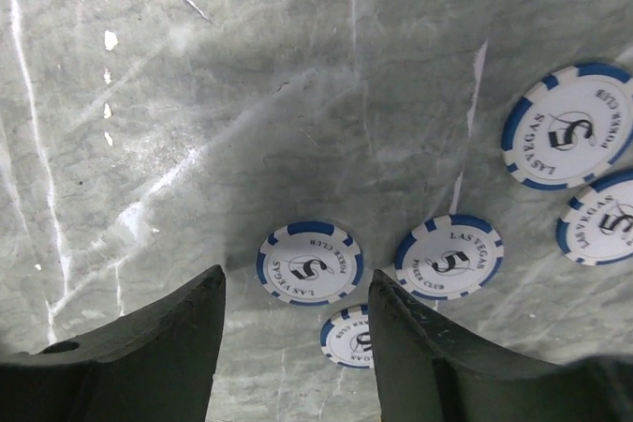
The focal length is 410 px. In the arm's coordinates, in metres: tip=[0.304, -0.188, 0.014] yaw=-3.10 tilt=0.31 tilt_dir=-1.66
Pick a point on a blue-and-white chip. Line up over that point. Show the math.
Blue-and-white chip: at (575, 119)
Where the gripper would land: (297, 266)
Error right in the picture ≈ 0.085 m
Error up in the picture ≈ 0.059 m
Picture right, in the arm's axes = (cos(yaw), sin(yaw)) = (cos(-3.10), sin(-3.10)) = (-0.999, -0.042)
Picture up, in the arm's axes = (-sin(yaw), cos(yaw)) = (0.042, -0.999)
Move = error right * picture right + error up * picture up = 0.085 * (-0.999, -0.042) + 0.059 * (0.042, -0.999) = (-0.082, -0.063) m
New position = tip + move = (0.304, -0.188) + (-0.082, -0.063) = (0.222, -0.251) m
Distance to move = sqrt((-0.082)^2 + (-0.063)^2) = 0.103 m
Lined up before the move (within 0.02 m)? 0.103 >= 0.02, so no
